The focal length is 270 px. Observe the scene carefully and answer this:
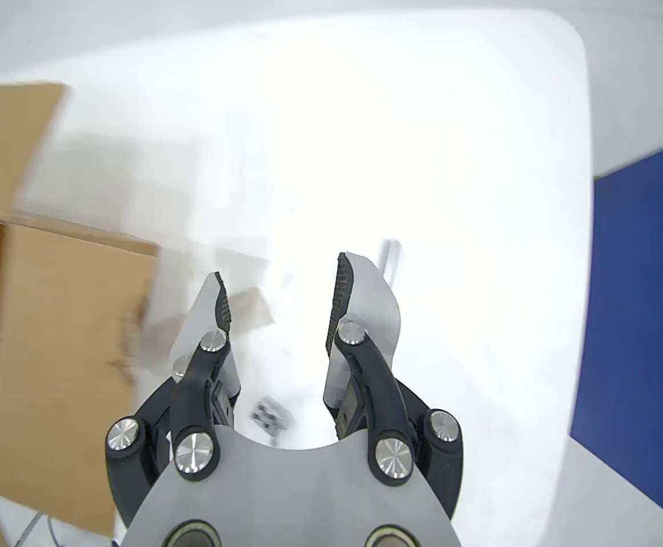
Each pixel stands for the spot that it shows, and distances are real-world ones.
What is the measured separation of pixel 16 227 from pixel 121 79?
29.2 centimetres

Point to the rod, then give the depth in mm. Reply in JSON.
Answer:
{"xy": [391, 254], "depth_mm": 294}

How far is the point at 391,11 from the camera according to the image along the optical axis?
297mm

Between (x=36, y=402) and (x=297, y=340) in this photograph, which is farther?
(x=297, y=340)

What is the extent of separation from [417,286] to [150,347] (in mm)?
325

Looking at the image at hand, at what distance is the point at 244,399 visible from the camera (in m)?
0.309

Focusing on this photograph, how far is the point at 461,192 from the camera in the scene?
11.31 inches

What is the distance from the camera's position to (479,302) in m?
0.285

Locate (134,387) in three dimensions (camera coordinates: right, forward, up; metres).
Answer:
(-0.140, 0.178, -0.081)

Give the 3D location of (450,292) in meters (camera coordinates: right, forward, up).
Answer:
(0.118, 0.288, -0.019)

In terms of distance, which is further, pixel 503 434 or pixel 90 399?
pixel 503 434

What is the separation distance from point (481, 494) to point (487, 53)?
0.465m

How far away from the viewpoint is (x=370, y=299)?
0.324ft

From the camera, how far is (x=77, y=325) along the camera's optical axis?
0.175 m

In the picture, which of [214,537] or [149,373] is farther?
[149,373]

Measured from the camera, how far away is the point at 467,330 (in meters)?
0.286

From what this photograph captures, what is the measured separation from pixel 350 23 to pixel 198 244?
1.047 ft

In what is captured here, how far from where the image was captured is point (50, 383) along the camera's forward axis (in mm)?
176
